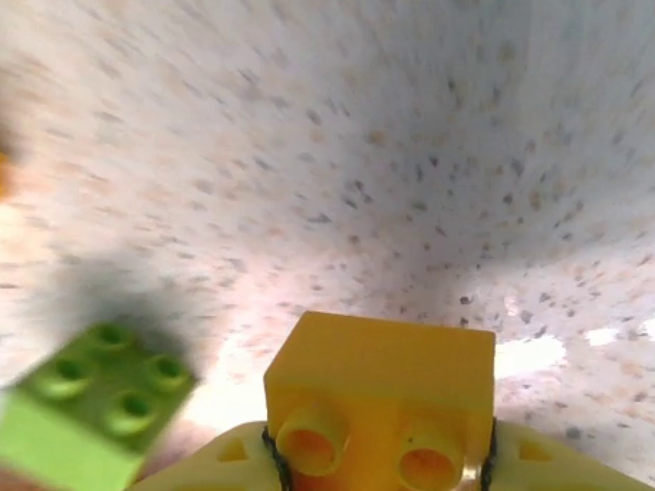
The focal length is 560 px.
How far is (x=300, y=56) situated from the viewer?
11.7 cm

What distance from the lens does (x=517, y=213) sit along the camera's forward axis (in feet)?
0.387

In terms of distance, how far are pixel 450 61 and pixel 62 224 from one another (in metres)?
0.099

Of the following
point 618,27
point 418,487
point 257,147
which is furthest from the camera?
point 257,147

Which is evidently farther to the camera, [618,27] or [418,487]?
[618,27]

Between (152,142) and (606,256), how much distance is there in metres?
0.104

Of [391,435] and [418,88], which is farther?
[418,88]

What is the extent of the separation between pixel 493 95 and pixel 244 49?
0.052 m

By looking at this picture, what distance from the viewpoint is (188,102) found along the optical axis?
0.126m

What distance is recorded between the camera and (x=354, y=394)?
0.075 metres

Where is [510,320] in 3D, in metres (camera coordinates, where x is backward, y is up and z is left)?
(-0.126, -0.017, -0.042)

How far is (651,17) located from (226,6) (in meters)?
0.083

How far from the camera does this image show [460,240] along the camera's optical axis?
12.2cm

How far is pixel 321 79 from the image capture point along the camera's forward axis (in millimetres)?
118

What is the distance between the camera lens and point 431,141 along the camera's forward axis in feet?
0.384

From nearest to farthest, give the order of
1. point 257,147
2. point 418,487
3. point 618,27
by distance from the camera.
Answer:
point 418,487
point 618,27
point 257,147

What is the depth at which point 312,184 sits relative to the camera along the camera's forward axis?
12.6cm

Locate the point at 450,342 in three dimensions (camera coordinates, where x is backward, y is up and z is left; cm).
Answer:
(-8.5, -1.5, -1.9)

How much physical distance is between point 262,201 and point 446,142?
0.141 ft

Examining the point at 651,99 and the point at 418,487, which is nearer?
the point at 418,487

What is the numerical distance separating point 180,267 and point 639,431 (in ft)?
0.387

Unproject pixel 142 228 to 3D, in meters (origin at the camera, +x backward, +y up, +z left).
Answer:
(-0.138, 0.004, 0.044)

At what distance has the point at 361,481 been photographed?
7.9 cm
